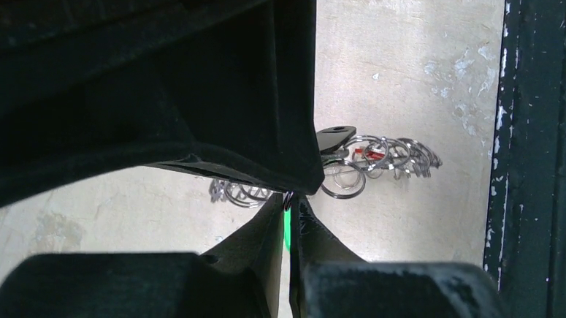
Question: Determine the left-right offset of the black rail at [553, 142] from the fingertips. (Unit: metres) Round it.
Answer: 0.19 m right

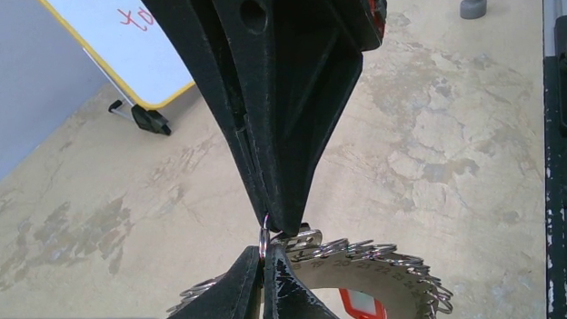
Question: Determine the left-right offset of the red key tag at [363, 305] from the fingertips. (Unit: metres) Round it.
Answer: 0.05 m right

